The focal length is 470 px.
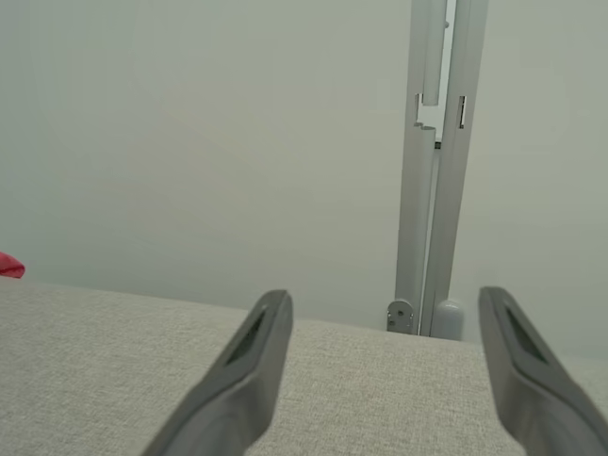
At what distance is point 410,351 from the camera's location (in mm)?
317

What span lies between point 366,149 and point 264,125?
0.131 m

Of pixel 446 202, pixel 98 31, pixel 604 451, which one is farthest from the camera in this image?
pixel 98 31

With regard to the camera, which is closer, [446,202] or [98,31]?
[446,202]

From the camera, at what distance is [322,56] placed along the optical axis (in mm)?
548

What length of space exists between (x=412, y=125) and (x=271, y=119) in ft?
0.571

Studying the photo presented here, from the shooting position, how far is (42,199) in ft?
2.490

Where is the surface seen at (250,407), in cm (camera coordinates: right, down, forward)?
(-0.9, 3.1, 8.1)

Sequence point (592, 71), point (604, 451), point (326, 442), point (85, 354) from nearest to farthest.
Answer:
point (604, 451) → point (326, 442) → point (85, 354) → point (592, 71)

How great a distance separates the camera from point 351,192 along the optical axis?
59.1cm

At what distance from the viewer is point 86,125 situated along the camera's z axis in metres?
0.686

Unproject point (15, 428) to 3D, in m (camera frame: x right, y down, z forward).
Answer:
(-0.145, 0.101, 0.244)

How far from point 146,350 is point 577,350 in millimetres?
532

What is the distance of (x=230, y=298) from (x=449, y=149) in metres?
0.382

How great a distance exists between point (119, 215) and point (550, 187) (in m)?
0.591

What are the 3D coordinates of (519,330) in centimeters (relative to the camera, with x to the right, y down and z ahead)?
(4.3, 2.0, 8.8)

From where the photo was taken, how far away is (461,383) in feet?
0.898

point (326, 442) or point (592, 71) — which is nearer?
point (326, 442)

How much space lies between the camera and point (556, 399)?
0.070 metres

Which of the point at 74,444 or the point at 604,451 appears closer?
the point at 604,451

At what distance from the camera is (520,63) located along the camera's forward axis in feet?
1.595

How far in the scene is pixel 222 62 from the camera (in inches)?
23.28

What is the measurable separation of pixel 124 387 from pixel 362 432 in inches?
5.43
